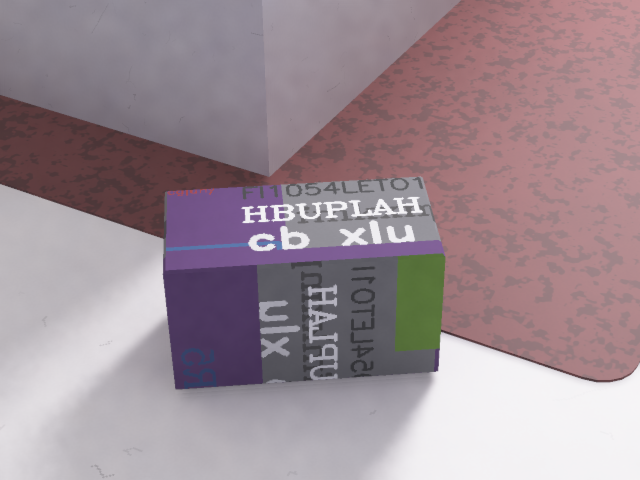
Find the distance between the box at (302, 282) and the camera. Report lengths in mm.
=> 342 millimeters.
does the camera sit more than 600 millimeters from the spot at pixel (610, 288)
(yes/no)
=> No.
I'd like to know which is nearer the camera: the spot at pixel (328, 215) or the spot at pixel (142, 123).
=> The spot at pixel (328, 215).
